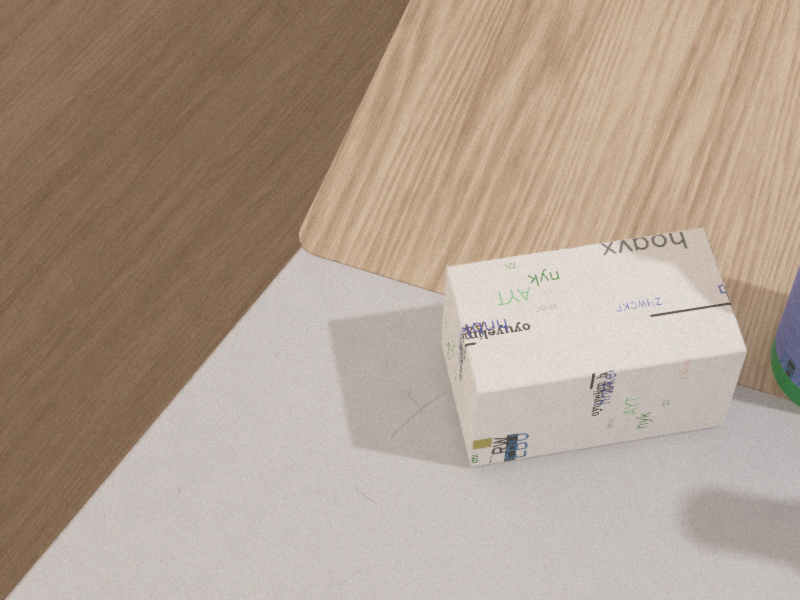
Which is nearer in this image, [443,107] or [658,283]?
[658,283]

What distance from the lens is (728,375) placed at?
87.4 cm

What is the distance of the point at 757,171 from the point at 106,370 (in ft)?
3.798

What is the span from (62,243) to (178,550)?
4.232 feet

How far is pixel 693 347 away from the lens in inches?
33.76

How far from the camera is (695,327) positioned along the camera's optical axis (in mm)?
864

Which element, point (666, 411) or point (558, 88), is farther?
point (558, 88)

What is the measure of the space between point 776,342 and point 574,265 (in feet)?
0.402

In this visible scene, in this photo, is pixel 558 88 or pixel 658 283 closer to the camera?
pixel 658 283

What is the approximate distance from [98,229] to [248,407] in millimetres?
1249

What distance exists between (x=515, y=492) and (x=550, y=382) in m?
0.078

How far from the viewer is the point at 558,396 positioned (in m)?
0.860

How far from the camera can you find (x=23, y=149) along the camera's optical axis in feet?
7.210

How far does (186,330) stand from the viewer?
80.98 inches

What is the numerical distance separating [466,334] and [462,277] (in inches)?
1.29

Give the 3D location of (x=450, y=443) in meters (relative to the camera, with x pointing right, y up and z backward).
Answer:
(0.026, -0.073, -0.913)

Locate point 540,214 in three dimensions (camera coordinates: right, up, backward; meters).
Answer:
(0.077, 0.047, -0.991)

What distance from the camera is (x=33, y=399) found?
2.005 m

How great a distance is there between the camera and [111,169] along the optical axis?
85.91 inches

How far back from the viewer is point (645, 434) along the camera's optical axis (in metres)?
0.910

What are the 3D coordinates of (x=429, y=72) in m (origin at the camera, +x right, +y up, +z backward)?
(0.017, 0.132, -1.046)
